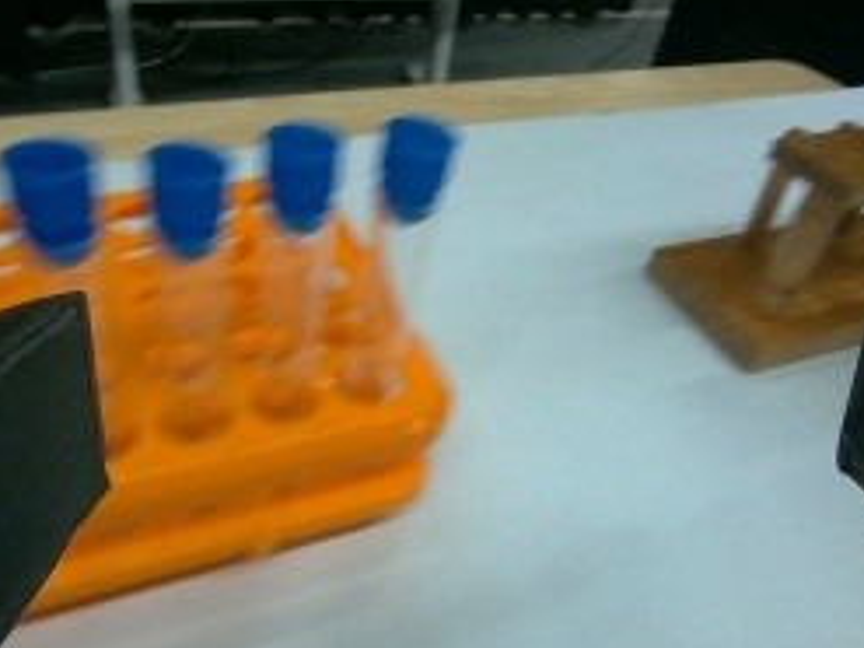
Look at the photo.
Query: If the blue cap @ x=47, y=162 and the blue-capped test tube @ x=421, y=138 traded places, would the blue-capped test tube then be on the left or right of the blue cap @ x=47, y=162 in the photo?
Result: left
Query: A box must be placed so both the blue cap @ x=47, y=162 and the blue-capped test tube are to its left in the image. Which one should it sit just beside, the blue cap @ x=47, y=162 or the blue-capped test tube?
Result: the blue-capped test tube
